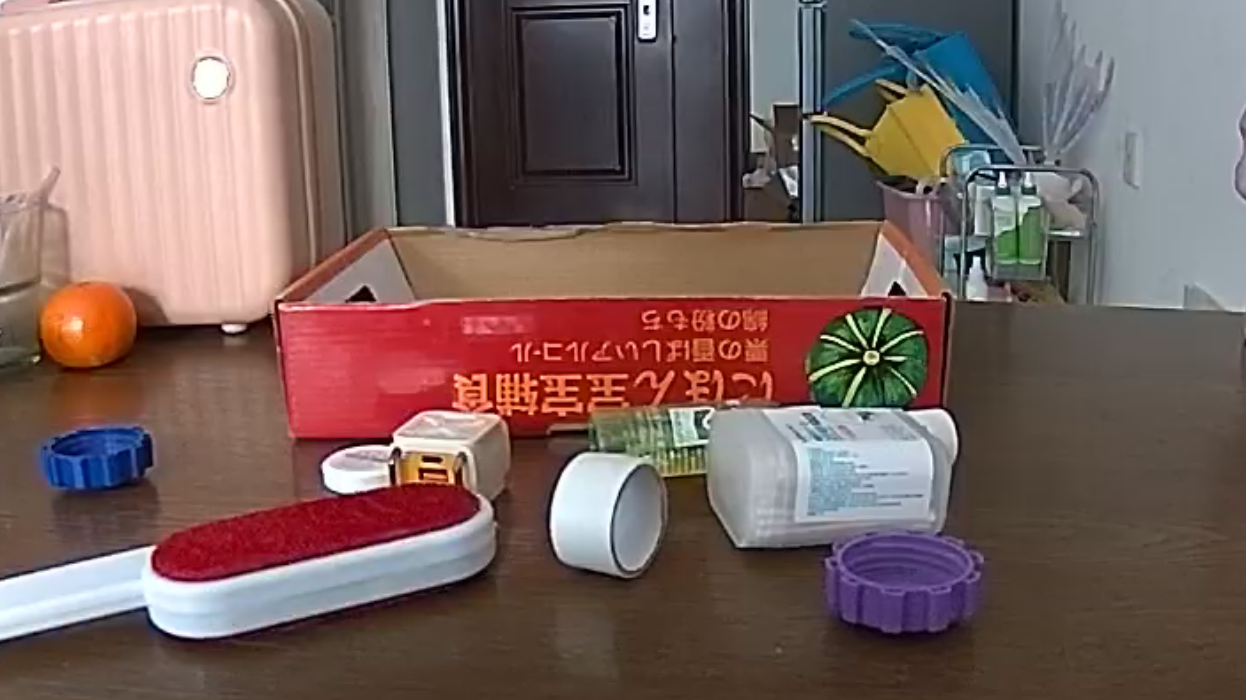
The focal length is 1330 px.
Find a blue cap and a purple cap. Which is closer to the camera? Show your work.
Blue cap: pixel (94, 459), depth ≈ 58.0 cm
Purple cap: pixel (906, 578), depth ≈ 44.3 cm
Depths: 44.3 < 58.0
Closer: purple cap
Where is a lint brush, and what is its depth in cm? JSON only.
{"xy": [206, 575], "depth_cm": 43.7}
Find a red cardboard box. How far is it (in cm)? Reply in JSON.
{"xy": [614, 353], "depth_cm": 62.6}
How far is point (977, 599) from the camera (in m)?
0.466
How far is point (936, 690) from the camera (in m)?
0.408
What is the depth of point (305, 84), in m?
0.852
